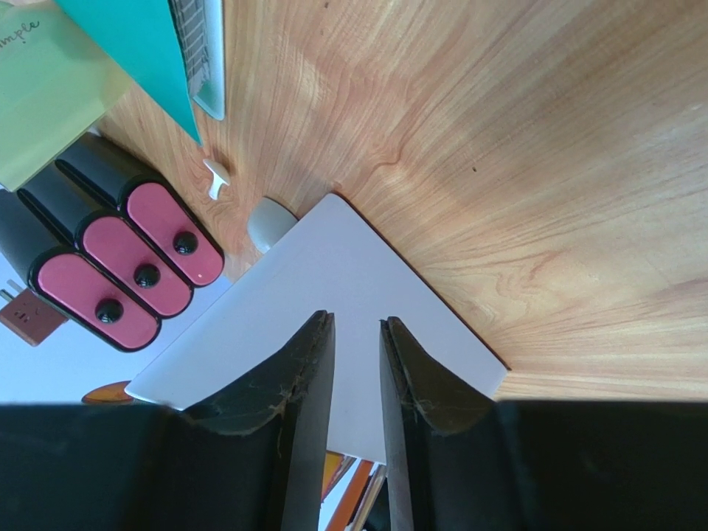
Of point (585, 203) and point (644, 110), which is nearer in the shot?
point (644, 110)

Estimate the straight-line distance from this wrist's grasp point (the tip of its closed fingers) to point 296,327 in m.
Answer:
0.09

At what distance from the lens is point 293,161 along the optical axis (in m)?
0.26

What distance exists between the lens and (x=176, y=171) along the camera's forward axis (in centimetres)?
48.6

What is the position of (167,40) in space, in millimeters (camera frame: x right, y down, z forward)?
(-73, -88, 184)

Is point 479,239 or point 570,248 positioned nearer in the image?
point 570,248

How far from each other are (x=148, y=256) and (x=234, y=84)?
40.0 cm

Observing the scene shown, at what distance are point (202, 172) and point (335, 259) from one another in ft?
0.74

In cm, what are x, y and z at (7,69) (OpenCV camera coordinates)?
(-19.8, -11.2, 27.0)

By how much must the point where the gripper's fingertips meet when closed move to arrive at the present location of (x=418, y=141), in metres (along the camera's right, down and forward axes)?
(0.023, -0.060, 0.017)

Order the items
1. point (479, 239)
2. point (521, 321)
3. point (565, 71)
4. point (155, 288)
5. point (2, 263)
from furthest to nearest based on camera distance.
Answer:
point (2, 263) > point (155, 288) > point (521, 321) > point (479, 239) > point (565, 71)

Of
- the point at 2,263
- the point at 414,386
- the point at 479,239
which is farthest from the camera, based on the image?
the point at 2,263

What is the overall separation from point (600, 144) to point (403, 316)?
0.487 feet

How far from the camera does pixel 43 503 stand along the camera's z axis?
0.097 feet

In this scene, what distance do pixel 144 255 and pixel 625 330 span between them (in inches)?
21.09

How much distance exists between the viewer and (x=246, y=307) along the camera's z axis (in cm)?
22.3

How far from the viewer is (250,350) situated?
220mm

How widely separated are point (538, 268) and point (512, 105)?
70mm

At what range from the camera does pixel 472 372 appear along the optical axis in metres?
0.26

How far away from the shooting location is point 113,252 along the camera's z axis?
1.780 ft

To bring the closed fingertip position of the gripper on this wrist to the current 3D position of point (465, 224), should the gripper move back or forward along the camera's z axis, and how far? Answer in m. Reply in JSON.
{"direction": "forward", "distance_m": 0.037}

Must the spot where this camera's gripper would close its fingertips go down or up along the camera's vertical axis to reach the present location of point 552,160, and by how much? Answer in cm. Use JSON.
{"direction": "up", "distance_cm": 4.6}

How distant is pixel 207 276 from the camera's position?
653 millimetres

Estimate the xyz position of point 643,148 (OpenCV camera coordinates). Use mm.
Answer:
(67, -27, 109)

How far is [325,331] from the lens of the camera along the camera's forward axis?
0.409ft

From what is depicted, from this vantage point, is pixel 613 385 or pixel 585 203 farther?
pixel 613 385

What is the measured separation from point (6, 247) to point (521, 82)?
1.989 feet
